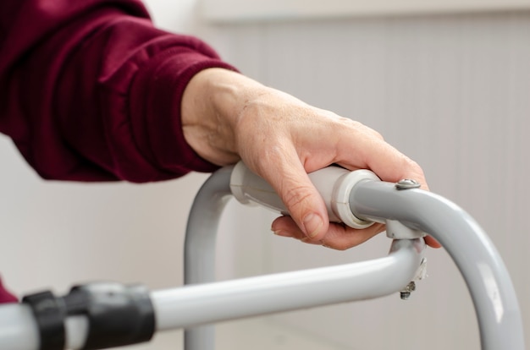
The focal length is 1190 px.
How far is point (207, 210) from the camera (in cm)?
93.9
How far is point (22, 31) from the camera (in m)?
1.15
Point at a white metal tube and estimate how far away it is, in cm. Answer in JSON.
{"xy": [289, 290], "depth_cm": 68.6}
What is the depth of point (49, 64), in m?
1.14
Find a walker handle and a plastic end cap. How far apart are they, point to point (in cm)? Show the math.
Walker handle: pixel (320, 178), depth ≈ 84.9 cm
Plastic end cap: pixel (345, 197), depth ≈ 80.6 cm
Offset across the image ≈ 1.9 cm
Depth offset = 84.9 - 80.6 = 4.3 cm
Straight-line distance = √(offset across the image² + depth offset²) = √(1.9² + 4.3²) = 4.7 cm
